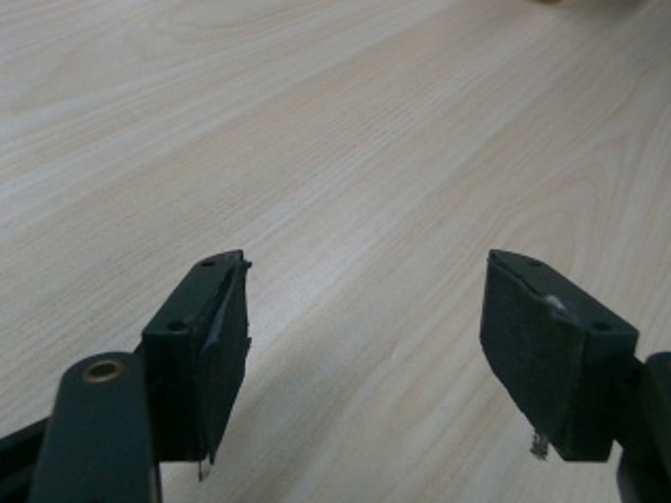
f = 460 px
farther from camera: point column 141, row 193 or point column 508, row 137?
Point column 508, row 137 sits farther back.
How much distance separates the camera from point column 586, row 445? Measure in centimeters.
Looks like 7.2 cm.
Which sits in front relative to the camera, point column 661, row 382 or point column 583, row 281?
It's point column 661, row 382.
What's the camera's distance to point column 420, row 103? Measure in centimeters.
22.3 cm or so.
